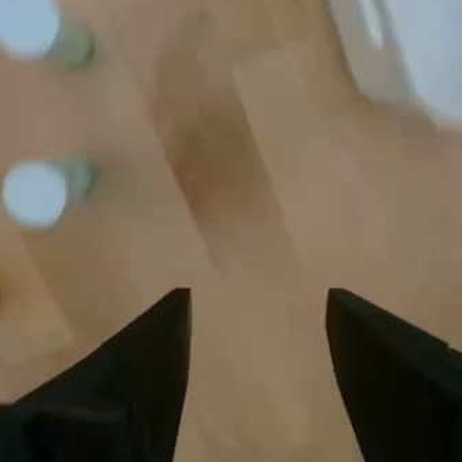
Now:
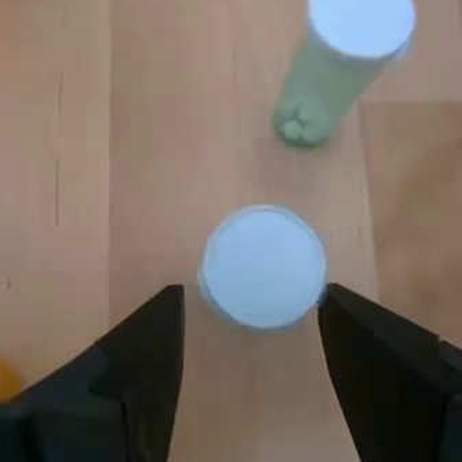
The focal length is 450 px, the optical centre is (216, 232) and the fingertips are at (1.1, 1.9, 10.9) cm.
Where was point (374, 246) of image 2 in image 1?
[152, 119]
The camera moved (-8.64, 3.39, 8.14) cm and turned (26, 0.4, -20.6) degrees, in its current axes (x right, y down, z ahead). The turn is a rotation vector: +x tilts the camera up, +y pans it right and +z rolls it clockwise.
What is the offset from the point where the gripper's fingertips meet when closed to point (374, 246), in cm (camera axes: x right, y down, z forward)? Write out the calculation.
In image 1: (152, 119)
Lens distortion: small
Corrected for the turn = (152, 119) rotated by (-26, -0.4, 20.6) degrees = (157, 307)
Disparity in x = 157 − 374 = -217 px
Pixels from centre = 157 − 216 = -59 px
Depth = (focal length × move right − pixels from centre × move ahead) ÷ disparity = (450 × (-8.64) − (-59) × 8.14) ÷ (-217) = (-3888 − (-480.26)) ÷ (-217) = -3407.74 ÷ (-217) = 15.7 cm
Right of the camera = (x − centre x) × depth ÷ focal length = (374 − 216) × 15.7 ÷ 450 = 5.5 cm
Down from the camera = (y − centre y) × depth ÷ focal length = (246 − 232) × 15.7 ÷ 450 = 0.5 cm
Offset = (right, down, depth) − fingertips = (5.5, 0.5, 15.7) − (1.1, 1.9, 10.9) = (4.4, -1.4, 4.8) cm
Between the fingers? no
